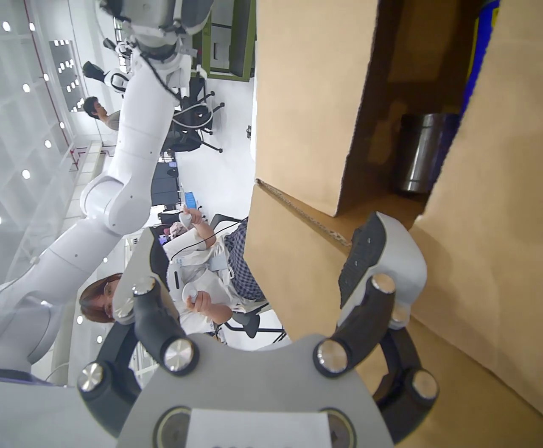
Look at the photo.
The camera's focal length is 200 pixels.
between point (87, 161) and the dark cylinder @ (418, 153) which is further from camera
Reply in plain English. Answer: It's point (87, 161).
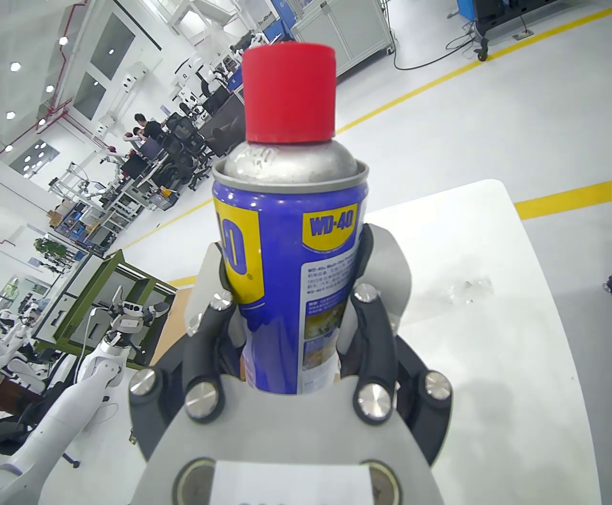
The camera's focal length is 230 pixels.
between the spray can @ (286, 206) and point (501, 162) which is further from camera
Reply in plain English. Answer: It's point (501, 162).
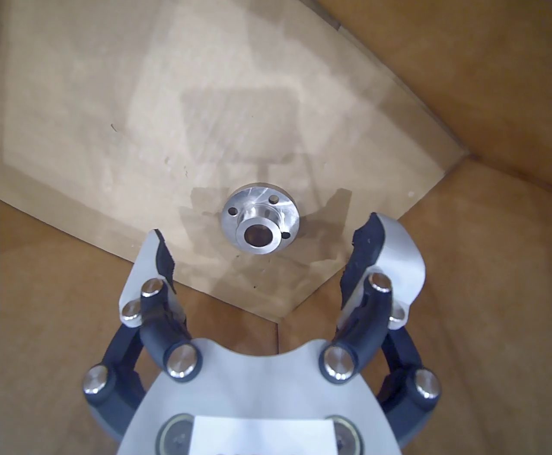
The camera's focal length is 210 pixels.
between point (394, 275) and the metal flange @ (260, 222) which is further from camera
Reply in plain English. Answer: It's the metal flange @ (260, 222).
